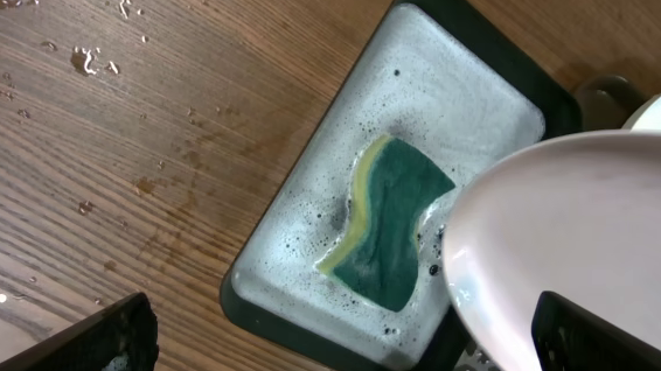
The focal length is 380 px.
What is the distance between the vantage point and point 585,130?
34.2cm

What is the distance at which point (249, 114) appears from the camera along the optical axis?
273mm

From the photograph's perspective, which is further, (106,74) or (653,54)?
(653,54)

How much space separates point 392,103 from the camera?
293 mm

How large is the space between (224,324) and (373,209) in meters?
0.14

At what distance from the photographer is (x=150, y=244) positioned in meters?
0.26

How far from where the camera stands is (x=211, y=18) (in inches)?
10.32

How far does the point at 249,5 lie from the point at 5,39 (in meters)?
0.15

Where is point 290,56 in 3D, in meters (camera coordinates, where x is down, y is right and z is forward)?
(-0.094, -0.029, 0.277)

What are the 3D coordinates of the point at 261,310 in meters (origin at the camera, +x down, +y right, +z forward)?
(0.092, -0.051, 0.282)

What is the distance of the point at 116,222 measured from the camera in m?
0.26

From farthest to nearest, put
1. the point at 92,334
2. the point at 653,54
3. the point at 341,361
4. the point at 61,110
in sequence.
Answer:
the point at 653,54 > the point at 341,361 > the point at 61,110 > the point at 92,334

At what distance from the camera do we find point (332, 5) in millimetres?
281

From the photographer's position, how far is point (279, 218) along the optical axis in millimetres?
280

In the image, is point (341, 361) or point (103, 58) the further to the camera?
point (341, 361)

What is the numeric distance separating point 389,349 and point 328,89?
213mm

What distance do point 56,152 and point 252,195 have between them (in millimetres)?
126

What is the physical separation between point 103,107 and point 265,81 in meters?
0.11

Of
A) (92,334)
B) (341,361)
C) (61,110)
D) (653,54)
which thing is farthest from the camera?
(653,54)

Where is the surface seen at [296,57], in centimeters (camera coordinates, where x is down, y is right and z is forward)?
(-9.4, -2.5, 27.8)

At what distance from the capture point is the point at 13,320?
9.83 inches

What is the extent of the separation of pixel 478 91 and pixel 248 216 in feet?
0.69

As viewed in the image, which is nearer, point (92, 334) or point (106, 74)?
point (92, 334)
